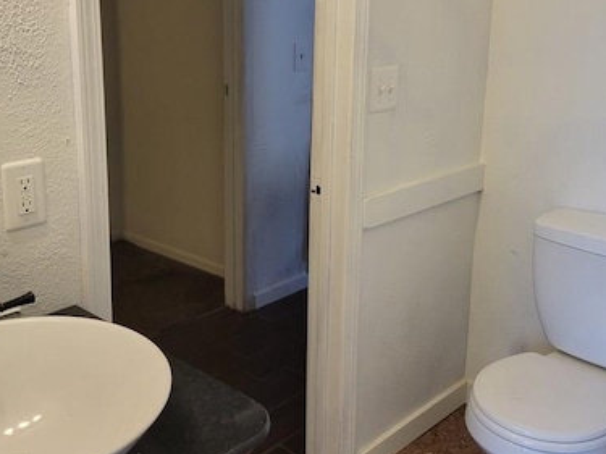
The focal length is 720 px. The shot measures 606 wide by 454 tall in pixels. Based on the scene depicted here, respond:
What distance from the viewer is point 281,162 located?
321 centimetres

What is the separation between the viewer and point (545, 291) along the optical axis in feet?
7.00

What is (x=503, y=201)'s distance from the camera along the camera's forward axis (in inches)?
93.7

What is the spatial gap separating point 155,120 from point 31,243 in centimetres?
237

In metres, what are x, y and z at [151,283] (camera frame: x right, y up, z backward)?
(-0.75, -0.27, -3.54)

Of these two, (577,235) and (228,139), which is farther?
(228,139)

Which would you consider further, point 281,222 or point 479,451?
point 281,222

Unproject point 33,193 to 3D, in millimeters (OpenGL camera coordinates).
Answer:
(-493, 62, -1298)

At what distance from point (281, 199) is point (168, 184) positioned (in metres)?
0.72

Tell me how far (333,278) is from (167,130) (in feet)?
6.09

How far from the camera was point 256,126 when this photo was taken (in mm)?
3042

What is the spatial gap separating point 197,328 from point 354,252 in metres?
1.34

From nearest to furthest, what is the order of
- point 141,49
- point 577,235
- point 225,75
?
point 577,235, point 225,75, point 141,49

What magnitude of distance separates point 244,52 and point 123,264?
4.68ft

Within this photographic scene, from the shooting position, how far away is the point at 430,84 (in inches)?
82.2

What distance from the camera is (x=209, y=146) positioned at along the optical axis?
3387 mm

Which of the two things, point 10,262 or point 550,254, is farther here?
point 550,254

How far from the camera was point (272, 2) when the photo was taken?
116 inches

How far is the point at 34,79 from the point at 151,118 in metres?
2.42

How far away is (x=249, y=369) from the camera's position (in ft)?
9.25

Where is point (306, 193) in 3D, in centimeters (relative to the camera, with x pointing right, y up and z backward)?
(1, 16, -337)

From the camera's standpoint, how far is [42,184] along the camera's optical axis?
1.31 meters

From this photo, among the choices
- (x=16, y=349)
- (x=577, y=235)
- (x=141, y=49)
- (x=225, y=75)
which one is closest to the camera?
(x=16, y=349)
